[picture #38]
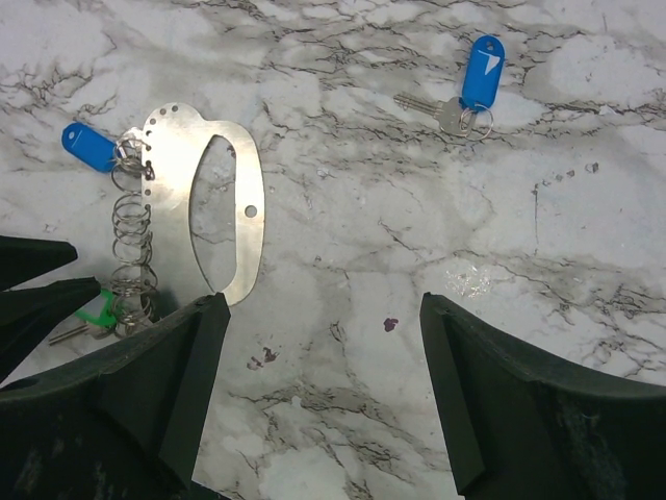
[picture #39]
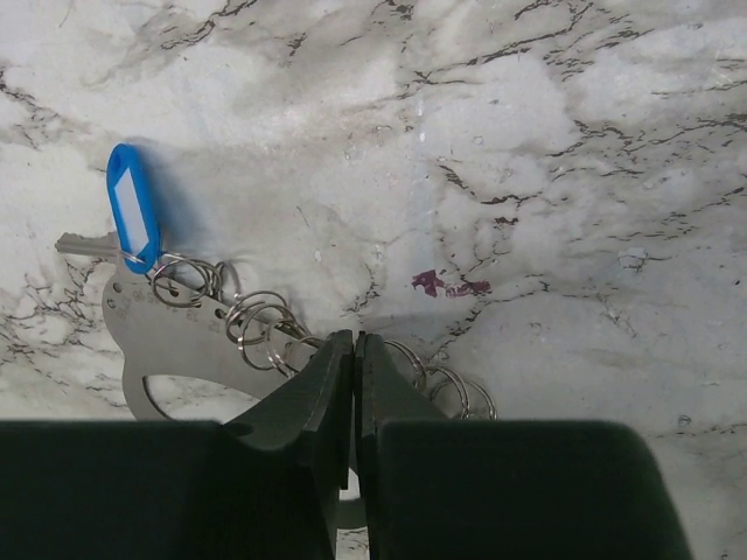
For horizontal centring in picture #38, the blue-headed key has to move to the left.
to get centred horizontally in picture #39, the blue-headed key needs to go right.
